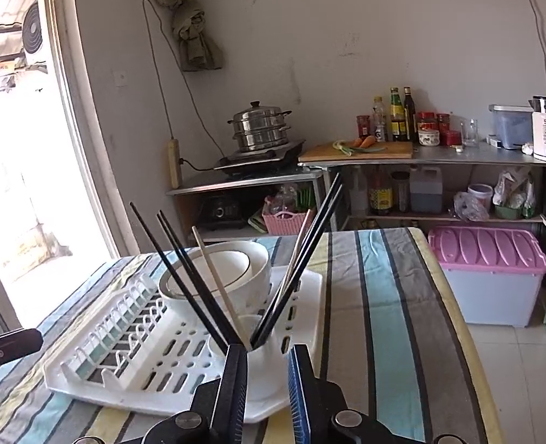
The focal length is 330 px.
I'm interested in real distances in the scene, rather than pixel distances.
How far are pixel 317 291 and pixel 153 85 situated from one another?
140.0 cm

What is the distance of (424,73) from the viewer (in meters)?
1.356

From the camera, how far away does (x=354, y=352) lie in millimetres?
348

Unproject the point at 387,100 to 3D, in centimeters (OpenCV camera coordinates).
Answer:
(54.7, -60.2, 147.8)

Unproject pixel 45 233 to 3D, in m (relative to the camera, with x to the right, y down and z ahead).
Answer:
(-2.616, 0.033, 3.201)

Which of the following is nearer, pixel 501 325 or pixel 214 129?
pixel 501 325

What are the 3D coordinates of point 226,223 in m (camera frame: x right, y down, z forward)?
(-0.226, 0.008, 1.620)

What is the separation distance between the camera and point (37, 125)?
7.954 ft

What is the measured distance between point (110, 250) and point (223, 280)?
3.767ft

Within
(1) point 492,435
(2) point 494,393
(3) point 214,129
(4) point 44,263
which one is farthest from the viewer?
(4) point 44,263

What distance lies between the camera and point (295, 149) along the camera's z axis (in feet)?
4.900

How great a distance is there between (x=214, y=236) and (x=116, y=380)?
1.286 m

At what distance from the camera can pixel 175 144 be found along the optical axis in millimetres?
1497

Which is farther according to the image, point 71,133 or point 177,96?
point 177,96

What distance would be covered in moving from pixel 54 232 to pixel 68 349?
3.279 m

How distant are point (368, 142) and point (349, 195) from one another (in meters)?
0.309

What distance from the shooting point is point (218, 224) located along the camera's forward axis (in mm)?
1640

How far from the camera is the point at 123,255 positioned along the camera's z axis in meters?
1.384

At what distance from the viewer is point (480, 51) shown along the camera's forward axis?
1.196 meters

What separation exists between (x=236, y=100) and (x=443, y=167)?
1.131m

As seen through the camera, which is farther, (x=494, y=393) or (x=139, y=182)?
(x=139, y=182)

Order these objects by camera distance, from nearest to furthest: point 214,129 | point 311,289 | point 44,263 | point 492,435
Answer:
point 492,435 → point 311,289 → point 214,129 → point 44,263

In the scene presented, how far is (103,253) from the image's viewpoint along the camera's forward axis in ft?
4.677
